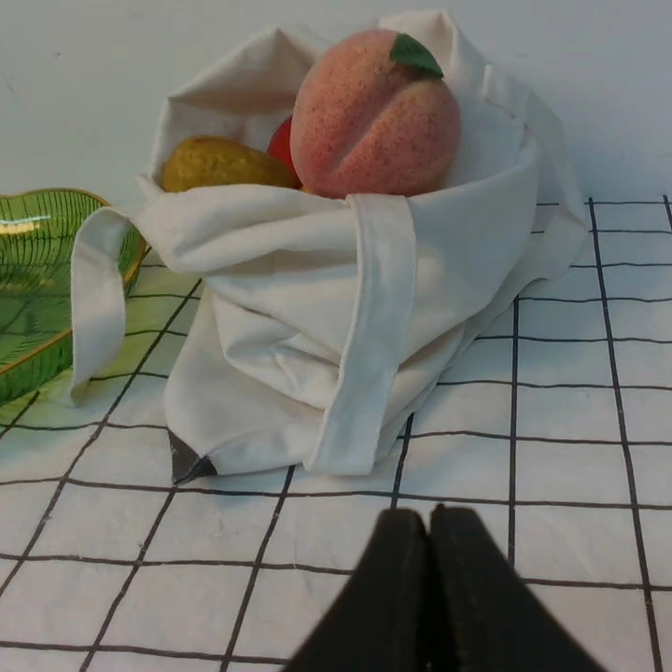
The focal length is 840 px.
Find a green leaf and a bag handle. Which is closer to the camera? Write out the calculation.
Green leaf: pixel (408, 52), depth ≈ 43.0 cm
Bag handle: pixel (342, 455), depth ≈ 36.1 cm
Depths: 36.1 < 43.0
Answer: bag handle
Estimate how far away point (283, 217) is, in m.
0.387
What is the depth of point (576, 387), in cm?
41.7
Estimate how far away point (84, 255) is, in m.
0.447
